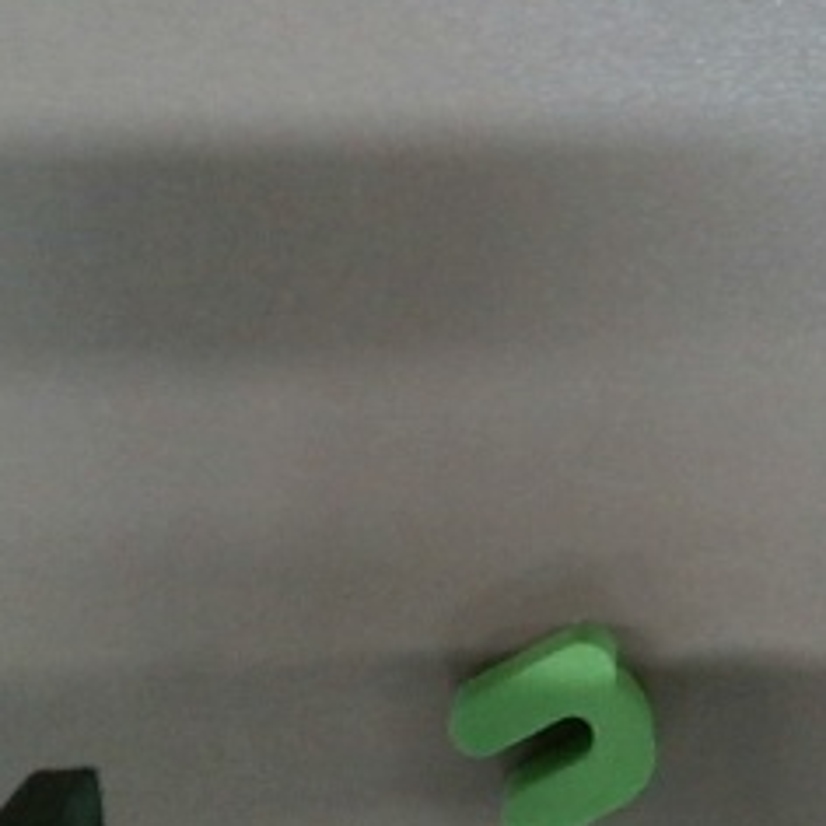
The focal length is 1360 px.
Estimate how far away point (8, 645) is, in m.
0.18
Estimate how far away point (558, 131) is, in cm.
17.4
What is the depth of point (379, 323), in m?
0.18
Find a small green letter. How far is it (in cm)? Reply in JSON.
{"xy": [628, 740], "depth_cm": 17.7}
